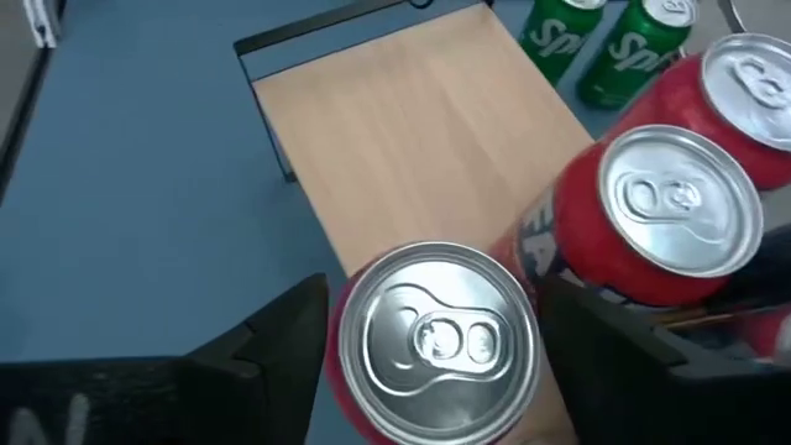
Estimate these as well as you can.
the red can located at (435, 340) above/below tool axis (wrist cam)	0.3cm down
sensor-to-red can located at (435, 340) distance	9.4cm
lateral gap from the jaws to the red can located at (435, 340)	0.2cm left
